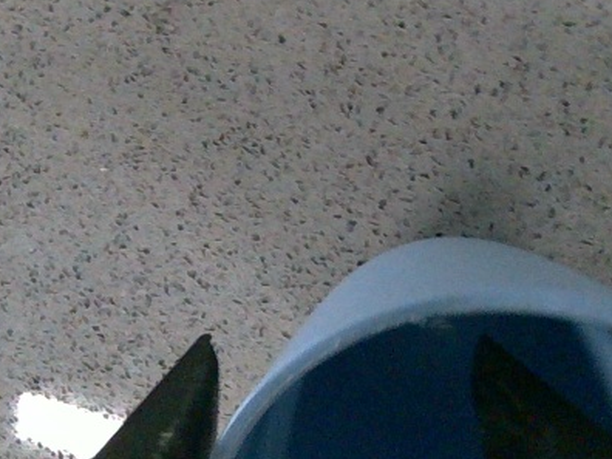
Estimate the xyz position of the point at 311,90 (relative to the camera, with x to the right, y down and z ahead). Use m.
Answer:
(0.001, -0.040, 0.176)

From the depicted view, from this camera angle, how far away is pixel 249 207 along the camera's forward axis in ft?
0.599

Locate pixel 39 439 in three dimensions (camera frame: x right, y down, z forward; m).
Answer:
(-0.090, 0.071, 0.203)

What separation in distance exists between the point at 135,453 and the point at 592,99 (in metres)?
0.142

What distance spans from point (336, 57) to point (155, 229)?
75 millimetres

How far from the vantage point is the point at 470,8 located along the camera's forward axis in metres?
0.165

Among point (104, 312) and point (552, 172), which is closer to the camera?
point (552, 172)

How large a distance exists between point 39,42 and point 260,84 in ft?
0.253

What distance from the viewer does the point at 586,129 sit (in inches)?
6.31

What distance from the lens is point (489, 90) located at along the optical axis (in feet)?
0.541

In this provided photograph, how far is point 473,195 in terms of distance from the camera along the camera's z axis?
0.167 m

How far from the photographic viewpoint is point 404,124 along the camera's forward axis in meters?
0.170

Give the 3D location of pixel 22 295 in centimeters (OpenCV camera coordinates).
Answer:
(-9.5, 2.2, 20.2)

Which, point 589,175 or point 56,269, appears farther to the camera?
point 56,269

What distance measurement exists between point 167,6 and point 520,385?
0.497 feet

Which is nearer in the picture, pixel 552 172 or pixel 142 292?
pixel 552 172

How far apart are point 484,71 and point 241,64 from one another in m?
0.068

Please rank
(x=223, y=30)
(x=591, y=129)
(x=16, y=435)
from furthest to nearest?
1. (x=16, y=435)
2. (x=223, y=30)
3. (x=591, y=129)

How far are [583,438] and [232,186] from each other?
0.127 m

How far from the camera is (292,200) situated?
0.588 ft

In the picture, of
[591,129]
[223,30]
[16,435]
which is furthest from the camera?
[16,435]

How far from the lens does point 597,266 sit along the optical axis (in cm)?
16.1

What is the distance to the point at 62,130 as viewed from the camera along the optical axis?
0.640 ft
